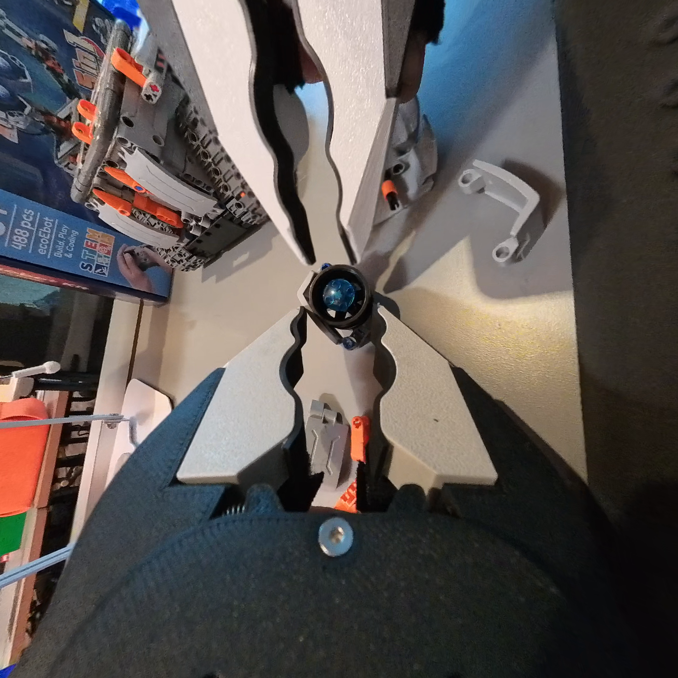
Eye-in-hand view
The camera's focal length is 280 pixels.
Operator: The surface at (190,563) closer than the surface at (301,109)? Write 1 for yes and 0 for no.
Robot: 1
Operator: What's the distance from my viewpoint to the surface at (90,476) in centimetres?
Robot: 46.0
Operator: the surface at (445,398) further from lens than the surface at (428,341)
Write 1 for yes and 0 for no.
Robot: 0
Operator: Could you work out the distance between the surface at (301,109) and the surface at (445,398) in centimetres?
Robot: 15.5
